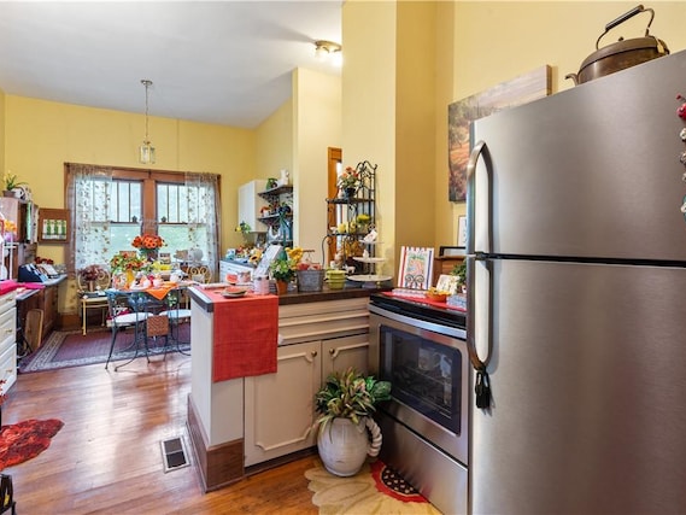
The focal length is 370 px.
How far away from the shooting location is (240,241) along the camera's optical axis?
6532mm

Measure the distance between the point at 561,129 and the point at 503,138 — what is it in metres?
0.21

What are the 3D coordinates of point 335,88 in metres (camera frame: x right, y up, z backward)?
(-0.09, 2.01, -4.39)

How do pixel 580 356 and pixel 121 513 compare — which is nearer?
pixel 580 356

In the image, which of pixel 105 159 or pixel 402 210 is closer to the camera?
pixel 402 210

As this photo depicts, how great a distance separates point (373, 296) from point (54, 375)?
325cm

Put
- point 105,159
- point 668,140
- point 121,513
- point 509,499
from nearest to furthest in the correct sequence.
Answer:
point 668,140 → point 509,499 → point 121,513 → point 105,159

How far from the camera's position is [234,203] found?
6492 mm

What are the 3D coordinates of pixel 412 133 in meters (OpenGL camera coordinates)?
(0.47, 0.85, -2.54)

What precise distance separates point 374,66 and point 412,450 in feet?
8.13

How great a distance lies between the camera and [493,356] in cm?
131

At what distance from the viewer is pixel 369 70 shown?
8.85ft

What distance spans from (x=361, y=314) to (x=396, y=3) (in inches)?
80.7

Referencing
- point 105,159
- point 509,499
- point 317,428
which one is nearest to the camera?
point 509,499

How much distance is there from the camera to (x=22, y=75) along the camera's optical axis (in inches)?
169

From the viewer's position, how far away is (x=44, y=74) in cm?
427

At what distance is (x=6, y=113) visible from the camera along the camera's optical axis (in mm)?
4874

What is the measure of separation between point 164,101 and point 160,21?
2190 millimetres

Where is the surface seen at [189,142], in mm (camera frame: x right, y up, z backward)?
(-2588, 1930, -6110)

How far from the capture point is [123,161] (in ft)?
18.5

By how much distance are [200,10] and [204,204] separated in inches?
140

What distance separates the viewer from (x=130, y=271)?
400 cm

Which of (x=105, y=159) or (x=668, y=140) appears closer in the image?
(x=668, y=140)
